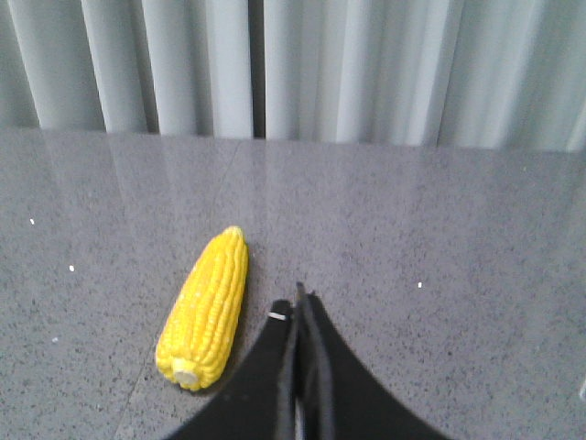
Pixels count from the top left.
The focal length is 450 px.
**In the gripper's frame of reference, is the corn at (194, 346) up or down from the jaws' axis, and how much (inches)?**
down: 4.9 in

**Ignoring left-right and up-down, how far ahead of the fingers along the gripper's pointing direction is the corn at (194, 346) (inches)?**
6.3 in

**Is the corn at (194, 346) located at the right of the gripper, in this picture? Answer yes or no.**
no

